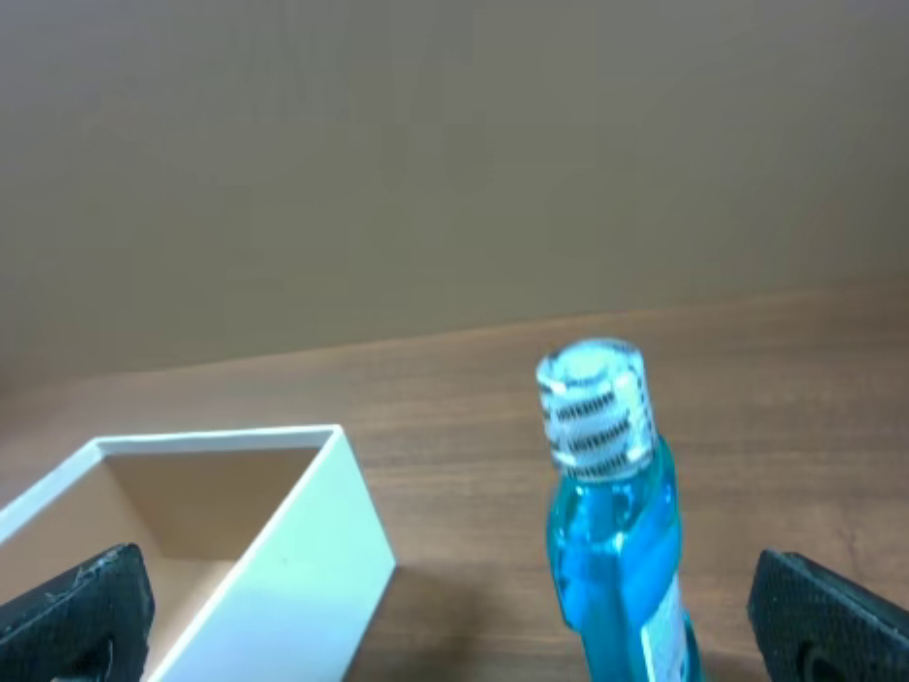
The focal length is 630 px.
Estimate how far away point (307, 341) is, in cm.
71.0
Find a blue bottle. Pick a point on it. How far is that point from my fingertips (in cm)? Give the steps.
Where the fingertips would meet: pixel (465, 577), depth ≈ 9.5 cm
Blue bottle: pixel (613, 526), depth ≈ 17.4 cm
Forward = object depth - fingertip depth = 17.4 - 9.5 = 7.9 cm
Right of the fingertips ≈ 4.1 cm
Down from the fingertips ≈ 1.5 cm
Distance = √(forward² + right² + down²) = √(7.9² + 4.1² + 1.5²) = 9.0 cm
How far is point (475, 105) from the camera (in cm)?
54.2
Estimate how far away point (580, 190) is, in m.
0.557
